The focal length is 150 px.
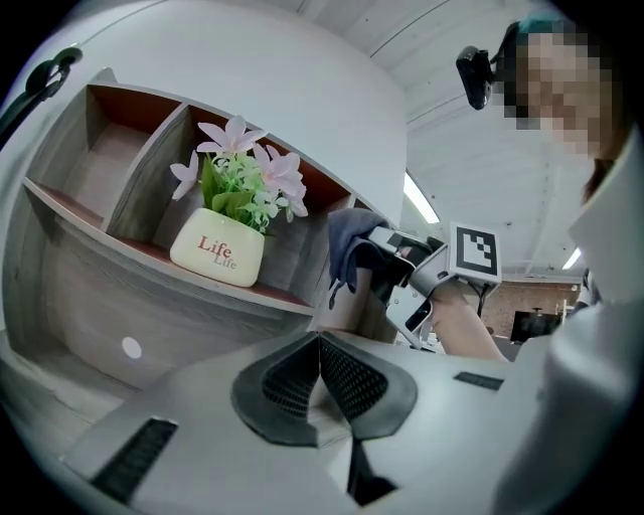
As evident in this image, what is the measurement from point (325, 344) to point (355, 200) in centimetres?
24.8

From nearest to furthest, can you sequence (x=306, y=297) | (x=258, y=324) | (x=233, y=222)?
(x=233, y=222) < (x=306, y=297) < (x=258, y=324)

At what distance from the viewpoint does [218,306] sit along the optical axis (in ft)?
0.839

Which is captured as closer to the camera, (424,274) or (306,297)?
(424,274)

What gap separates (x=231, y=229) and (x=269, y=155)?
107mm

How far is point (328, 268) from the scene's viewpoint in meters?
0.234

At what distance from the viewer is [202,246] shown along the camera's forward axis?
0.149 m

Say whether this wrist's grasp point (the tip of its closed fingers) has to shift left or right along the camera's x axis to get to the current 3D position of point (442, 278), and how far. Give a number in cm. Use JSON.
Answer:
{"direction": "right", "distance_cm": 12.0}

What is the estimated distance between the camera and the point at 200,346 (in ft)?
0.770

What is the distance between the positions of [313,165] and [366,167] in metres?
0.364

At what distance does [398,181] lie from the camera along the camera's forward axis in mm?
583

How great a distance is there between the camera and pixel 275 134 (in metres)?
0.315

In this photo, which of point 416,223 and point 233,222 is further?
point 416,223

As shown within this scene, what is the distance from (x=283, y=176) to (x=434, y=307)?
23.7cm

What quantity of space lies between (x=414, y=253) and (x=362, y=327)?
13.17 inches

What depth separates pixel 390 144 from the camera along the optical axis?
57.6cm

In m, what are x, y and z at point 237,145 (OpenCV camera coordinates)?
(-0.077, -0.108, 0.115)

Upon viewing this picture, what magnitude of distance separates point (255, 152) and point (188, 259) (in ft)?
0.467

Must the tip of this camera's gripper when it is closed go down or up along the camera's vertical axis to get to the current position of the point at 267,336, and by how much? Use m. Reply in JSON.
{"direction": "down", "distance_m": 0.119}

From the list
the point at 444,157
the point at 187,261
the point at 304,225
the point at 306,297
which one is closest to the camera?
the point at 187,261

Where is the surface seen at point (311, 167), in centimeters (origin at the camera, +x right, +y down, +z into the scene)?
(-1.1, -14.4, 21.8)

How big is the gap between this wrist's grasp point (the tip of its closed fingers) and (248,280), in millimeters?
131

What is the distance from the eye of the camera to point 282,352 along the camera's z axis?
0.076m

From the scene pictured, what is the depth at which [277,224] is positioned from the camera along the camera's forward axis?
321 millimetres

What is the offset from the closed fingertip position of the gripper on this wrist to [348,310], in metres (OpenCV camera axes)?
(0.079, 0.097, 0.313)

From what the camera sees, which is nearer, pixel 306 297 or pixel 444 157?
pixel 306 297

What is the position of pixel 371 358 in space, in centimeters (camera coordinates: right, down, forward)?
(2.7, 5.2, 6.8)
